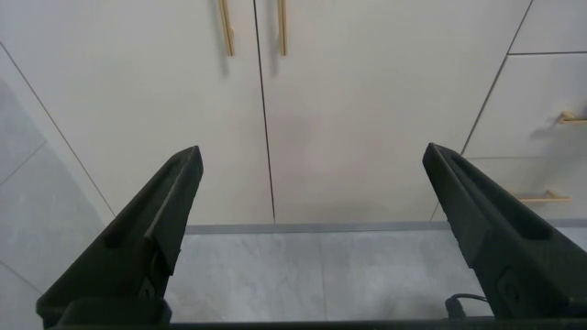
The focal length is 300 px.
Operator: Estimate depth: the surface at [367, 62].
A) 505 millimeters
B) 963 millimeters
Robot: A
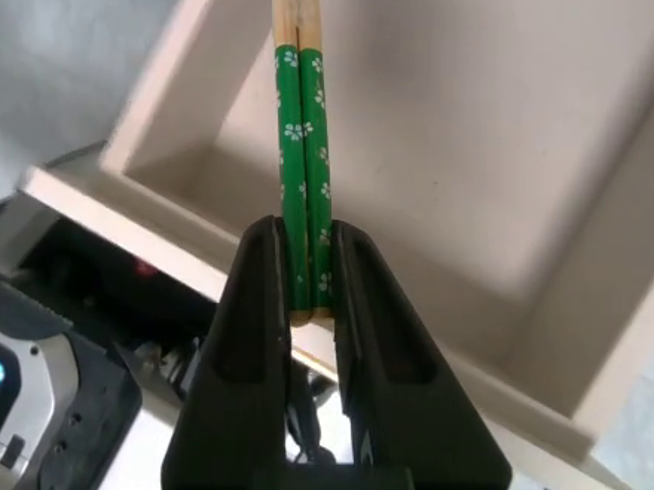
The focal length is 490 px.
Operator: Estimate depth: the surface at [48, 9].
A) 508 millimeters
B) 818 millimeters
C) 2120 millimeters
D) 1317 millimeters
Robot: B
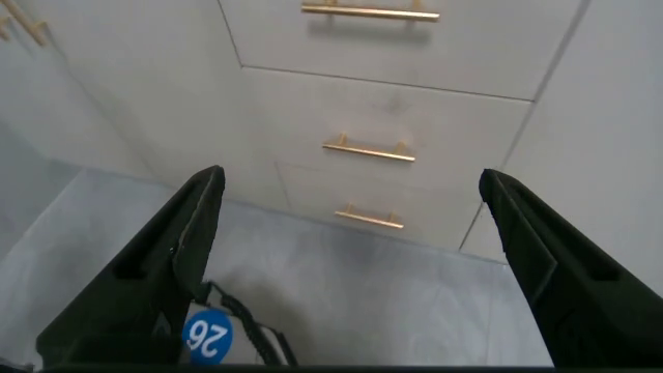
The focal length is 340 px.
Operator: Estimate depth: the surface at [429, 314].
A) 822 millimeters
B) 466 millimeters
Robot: A
